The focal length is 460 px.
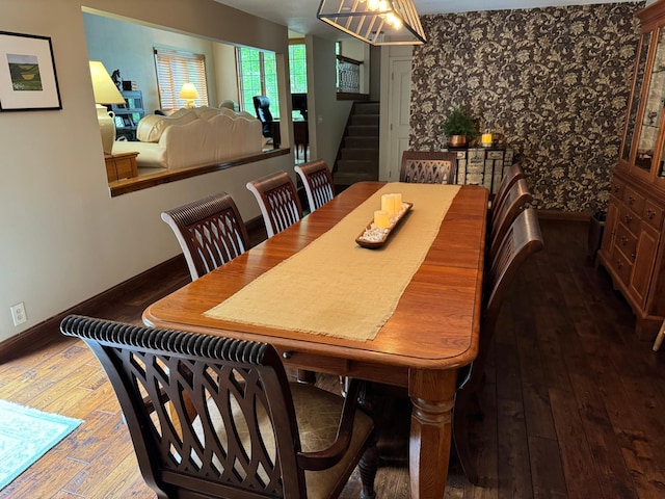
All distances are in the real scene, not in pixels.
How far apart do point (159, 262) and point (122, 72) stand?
476cm

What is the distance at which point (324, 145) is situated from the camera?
721 cm

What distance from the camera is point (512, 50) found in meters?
5.30

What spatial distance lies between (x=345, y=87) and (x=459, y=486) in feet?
25.6

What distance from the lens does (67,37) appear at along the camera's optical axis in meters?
2.82

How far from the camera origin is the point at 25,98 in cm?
256

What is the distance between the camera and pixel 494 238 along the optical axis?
2.46 meters

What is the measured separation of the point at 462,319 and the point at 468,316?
0.03 metres

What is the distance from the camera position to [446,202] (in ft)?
9.39

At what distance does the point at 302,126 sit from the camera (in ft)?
23.9

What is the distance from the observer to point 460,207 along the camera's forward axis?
2729 mm

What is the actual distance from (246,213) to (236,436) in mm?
4290

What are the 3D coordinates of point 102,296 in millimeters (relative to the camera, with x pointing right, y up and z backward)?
(-1610, -331, -3225)

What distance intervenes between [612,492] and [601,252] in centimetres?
257

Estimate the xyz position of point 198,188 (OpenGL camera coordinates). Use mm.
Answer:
(-1232, 561, -4254)

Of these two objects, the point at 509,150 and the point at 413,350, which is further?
the point at 509,150

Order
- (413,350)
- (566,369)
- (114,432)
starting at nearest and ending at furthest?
(413,350) → (114,432) → (566,369)

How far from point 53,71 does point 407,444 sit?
2.83m

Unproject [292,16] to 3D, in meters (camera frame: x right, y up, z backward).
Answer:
(-0.44, 2.58, -5.09)

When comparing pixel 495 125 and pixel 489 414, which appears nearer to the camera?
pixel 489 414

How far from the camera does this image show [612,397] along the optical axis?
222 cm

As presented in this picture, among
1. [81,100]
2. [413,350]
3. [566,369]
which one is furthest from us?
[81,100]

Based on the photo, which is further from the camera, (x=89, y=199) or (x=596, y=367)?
(x=89, y=199)
